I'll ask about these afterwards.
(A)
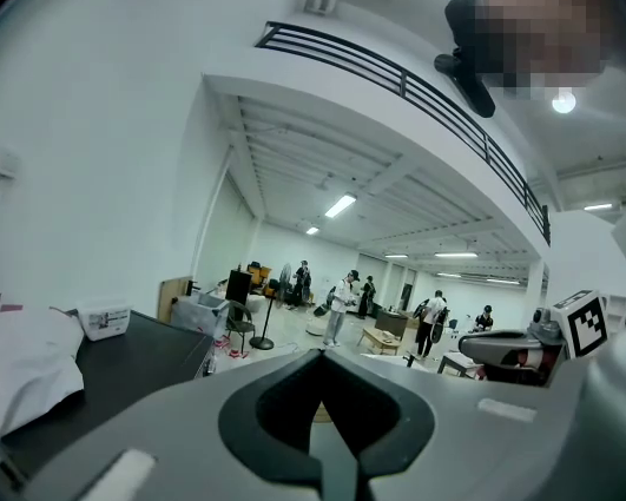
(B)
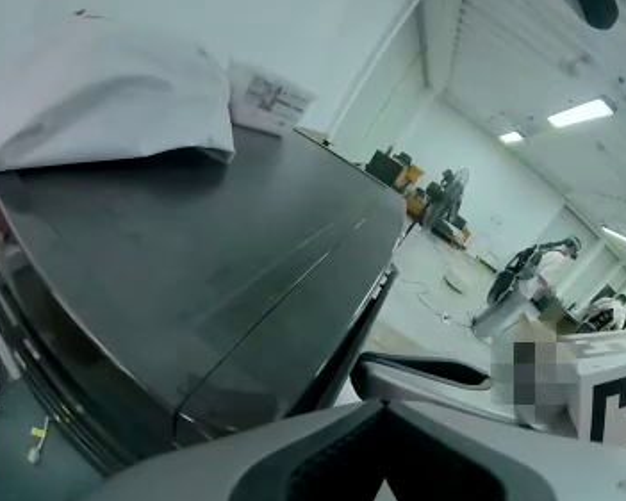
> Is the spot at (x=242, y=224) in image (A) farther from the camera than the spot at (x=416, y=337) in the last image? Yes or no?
yes
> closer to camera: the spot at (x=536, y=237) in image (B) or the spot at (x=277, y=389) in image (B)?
the spot at (x=277, y=389) in image (B)
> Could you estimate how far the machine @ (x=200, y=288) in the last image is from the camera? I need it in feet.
0.4 feet
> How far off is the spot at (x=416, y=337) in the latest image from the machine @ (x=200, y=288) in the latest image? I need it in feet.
7.7 feet
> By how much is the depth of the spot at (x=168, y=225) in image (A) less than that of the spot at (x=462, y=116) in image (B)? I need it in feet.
10.6 feet
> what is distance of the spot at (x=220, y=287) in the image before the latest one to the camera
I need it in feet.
11.9 feet
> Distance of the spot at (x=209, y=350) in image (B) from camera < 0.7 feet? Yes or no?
yes
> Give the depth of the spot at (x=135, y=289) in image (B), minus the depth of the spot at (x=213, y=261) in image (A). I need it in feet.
-9.5 feet
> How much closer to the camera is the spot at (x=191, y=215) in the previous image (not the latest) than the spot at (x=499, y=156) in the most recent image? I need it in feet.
8.7 feet
